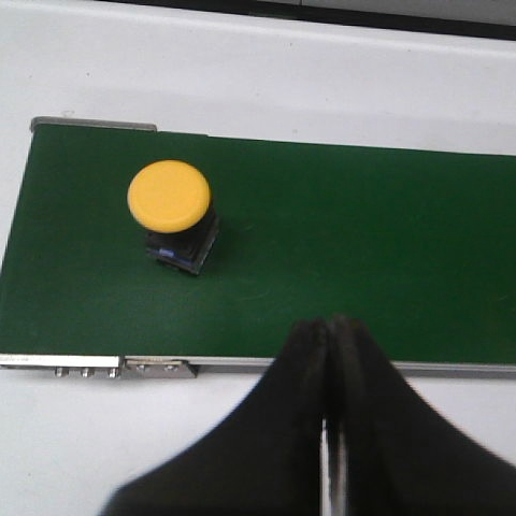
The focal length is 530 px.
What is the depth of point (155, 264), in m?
0.318
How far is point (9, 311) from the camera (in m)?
0.298
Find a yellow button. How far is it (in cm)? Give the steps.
Position in the image: (169, 194)
Opposite edges: (141, 224), (196, 169)
Size in the image = sqrt((196 - 141)**2 + (224 - 169)**2) = 78 px
Real size ~ 3.8 cm
Depth = focal length * real size / size in the image = 530 * 3.8 / 78 = 25.8 cm
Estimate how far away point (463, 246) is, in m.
0.348
